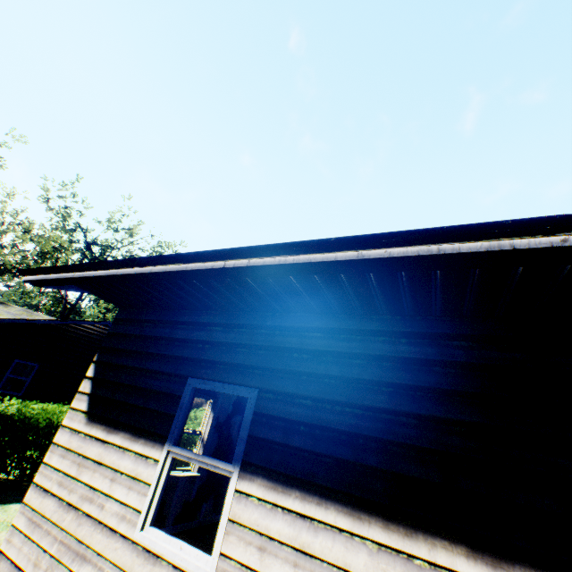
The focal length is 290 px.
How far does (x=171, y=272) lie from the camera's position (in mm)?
2814

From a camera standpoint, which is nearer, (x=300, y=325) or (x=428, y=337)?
(x=428, y=337)

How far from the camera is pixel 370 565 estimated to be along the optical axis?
6.88 feet

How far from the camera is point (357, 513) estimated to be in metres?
2.27

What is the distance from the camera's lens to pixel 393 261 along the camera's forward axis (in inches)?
74.9

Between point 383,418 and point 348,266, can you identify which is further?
point 383,418

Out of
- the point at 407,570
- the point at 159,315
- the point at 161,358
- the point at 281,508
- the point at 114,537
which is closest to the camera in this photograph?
the point at 407,570

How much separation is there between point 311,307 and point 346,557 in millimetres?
2101

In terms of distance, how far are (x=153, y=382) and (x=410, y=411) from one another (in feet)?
10.4

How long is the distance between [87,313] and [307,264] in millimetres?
75428

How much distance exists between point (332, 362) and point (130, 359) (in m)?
3.08

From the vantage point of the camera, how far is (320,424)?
2705 millimetres

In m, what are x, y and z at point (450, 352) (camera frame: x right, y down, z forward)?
(1.46, 0.59, 2.55)

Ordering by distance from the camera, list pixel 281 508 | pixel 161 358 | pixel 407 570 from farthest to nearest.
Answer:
pixel 161 358, pixel 281 508, pixel 407 570

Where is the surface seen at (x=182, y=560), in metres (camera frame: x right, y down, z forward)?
(-0.94, 2.51, 2.61)

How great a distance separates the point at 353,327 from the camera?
3.04 m

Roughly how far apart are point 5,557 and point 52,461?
1.01 metres

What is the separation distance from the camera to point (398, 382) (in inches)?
103

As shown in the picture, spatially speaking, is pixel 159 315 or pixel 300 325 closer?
pixel 300 325

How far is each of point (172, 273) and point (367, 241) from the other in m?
1.90

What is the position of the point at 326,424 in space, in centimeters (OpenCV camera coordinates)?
(38, 130, 269)

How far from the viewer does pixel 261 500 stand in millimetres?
2598

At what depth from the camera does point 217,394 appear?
686 cm
